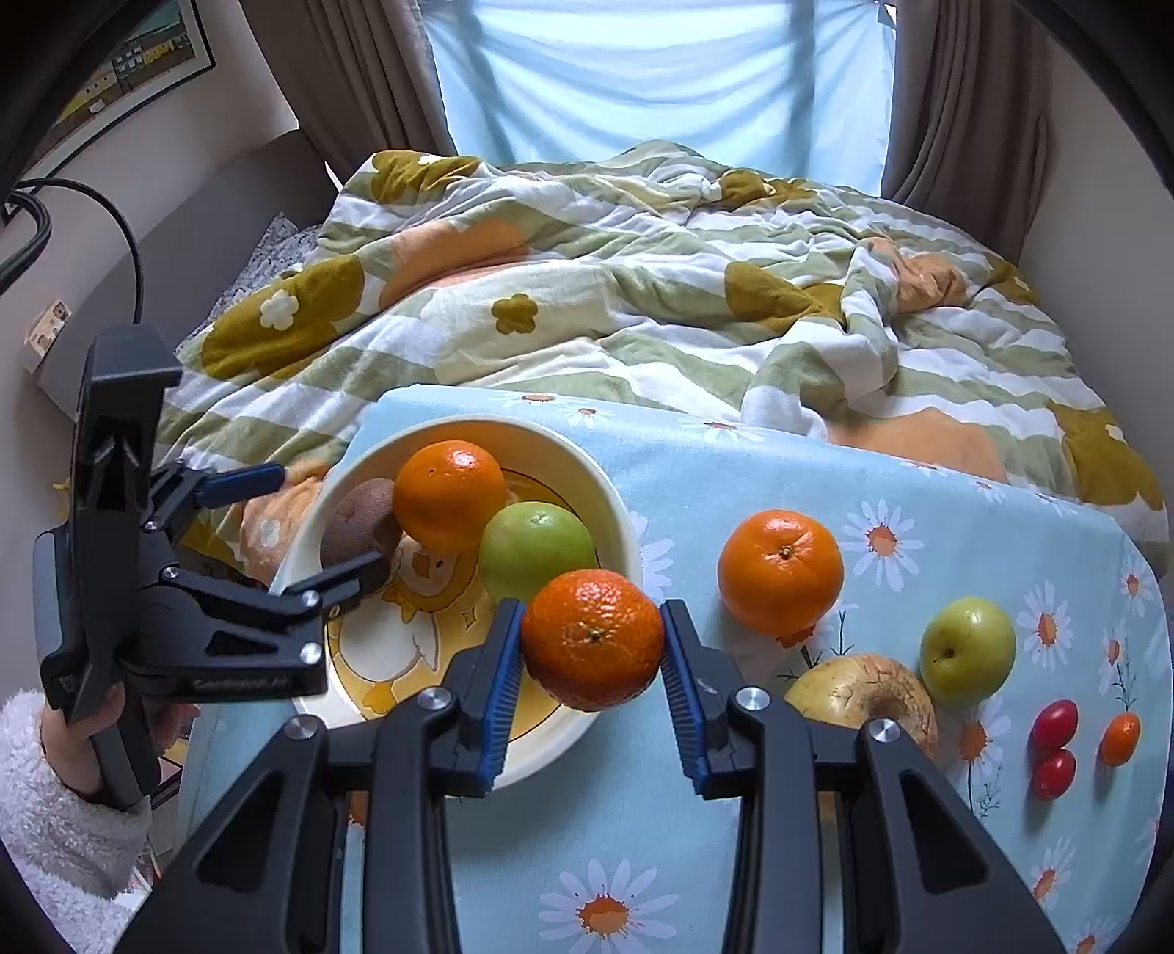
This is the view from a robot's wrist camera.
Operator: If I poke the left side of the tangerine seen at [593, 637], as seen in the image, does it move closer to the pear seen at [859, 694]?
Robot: Yes
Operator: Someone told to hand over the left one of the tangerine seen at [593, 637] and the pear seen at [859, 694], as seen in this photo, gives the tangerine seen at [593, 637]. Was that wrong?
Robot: No
